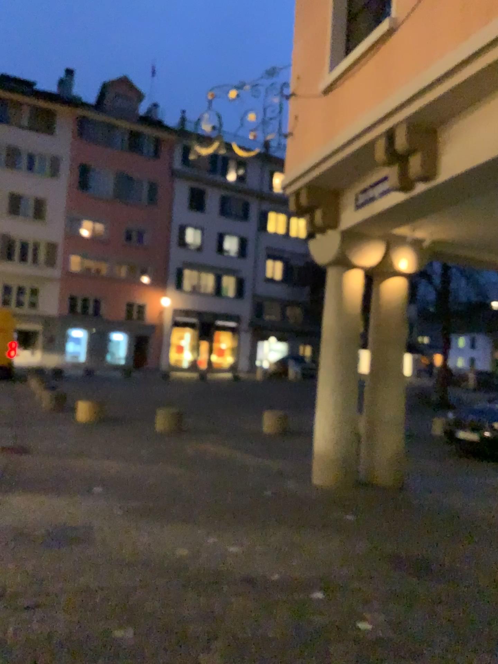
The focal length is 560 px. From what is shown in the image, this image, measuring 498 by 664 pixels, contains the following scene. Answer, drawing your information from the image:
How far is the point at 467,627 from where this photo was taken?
3002 mm

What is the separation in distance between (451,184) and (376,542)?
2.88 m

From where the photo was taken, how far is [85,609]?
2932 mm

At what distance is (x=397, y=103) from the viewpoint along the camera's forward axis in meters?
4.74

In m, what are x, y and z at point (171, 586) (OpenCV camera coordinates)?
(-0.45, 1.54, 3.29)

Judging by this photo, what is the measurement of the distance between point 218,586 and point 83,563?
913 millimetres

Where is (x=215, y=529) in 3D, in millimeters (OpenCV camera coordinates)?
(-261, 1629, 4465)

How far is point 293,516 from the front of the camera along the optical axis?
16.1ft

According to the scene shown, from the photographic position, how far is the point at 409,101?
14.9 ft

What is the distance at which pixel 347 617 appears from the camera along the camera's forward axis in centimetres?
303

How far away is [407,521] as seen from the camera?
491cm

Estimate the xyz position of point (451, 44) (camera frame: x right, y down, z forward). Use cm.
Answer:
(149, -206, 412)

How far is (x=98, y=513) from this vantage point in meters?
4.77

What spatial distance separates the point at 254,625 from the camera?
9.49ft
